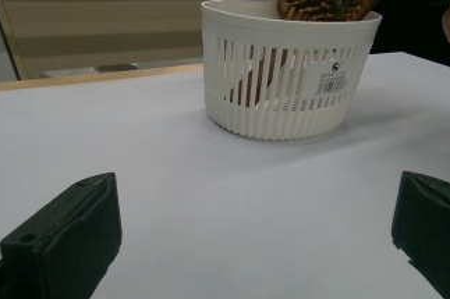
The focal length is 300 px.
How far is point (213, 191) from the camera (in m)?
0.214
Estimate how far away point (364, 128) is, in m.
0.308
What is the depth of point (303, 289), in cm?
15.3
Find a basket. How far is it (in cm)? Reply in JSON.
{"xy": [286, 77], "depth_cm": 23.4}
